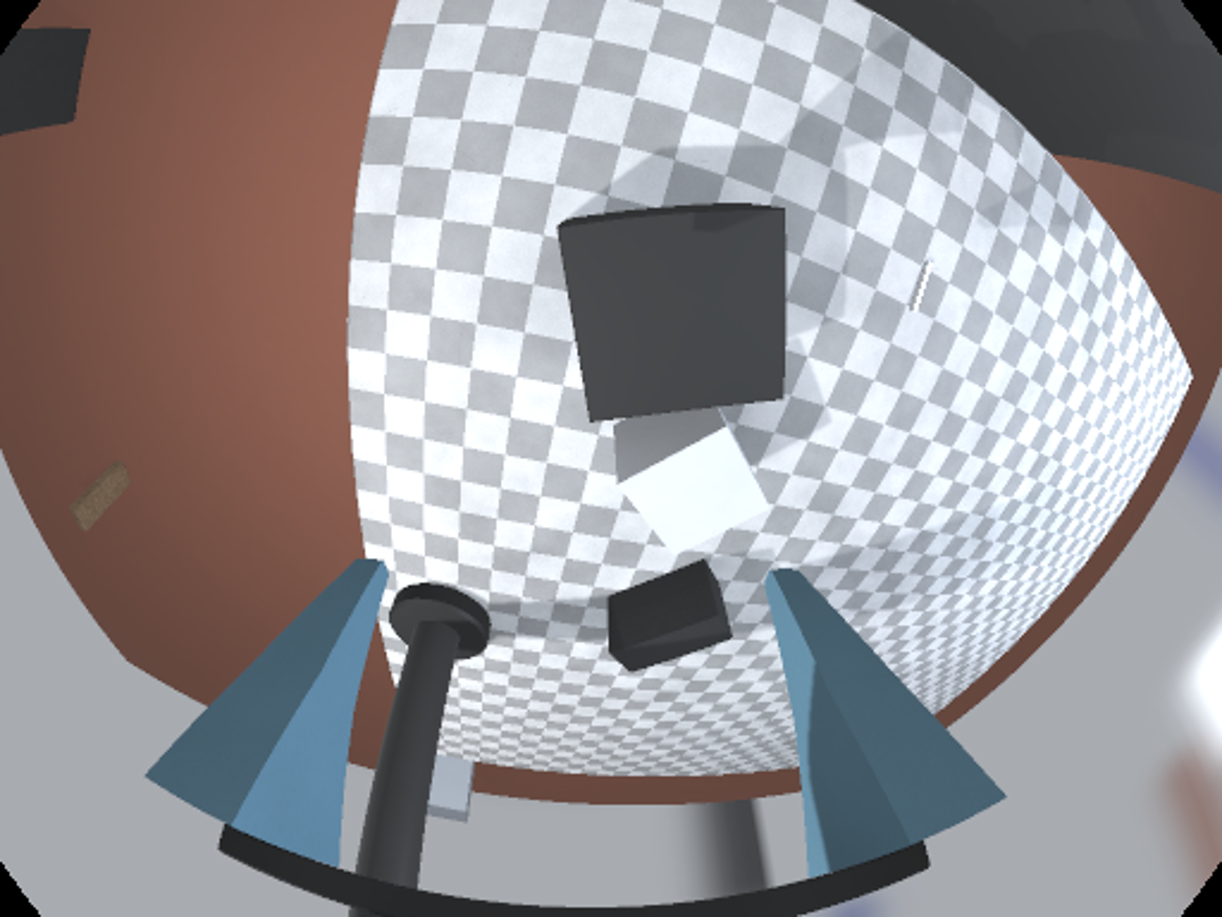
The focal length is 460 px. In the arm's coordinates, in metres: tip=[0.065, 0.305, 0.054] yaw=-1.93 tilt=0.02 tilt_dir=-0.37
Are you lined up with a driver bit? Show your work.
Driver bit: at (920, 285)
Spot straight below the gripper: (584, 387)
Gap right in the picture ~ 0.195 m
Gap up in the picture ~ 0.057 m
Picture right, in the arm's axes = (cos(yaw), sin(yaw)) = (cos(-1.93), sin(-1.93)) = (-0.352, -0.936)
Picture up, in the arm's axes = (-sin(yaw), cos(yaw)) = (0.936, -0.352)
Move = gap right * picture right + gap up * picture up = 0.195 * (-0.352, -0.936) + 0.057 * (0.936, -0.352) = (-0.015, -0.203) m
New position = tip + move = (0.065, 0.305) + (-0.015, -0.203) = (0.050, 0.102) m
Length of the move = sqrt((-0.015)**2 + (-0.203)**2) = 0.204 m
Lined up (within 0.02 m)? 0.204 >= 0.02, so no
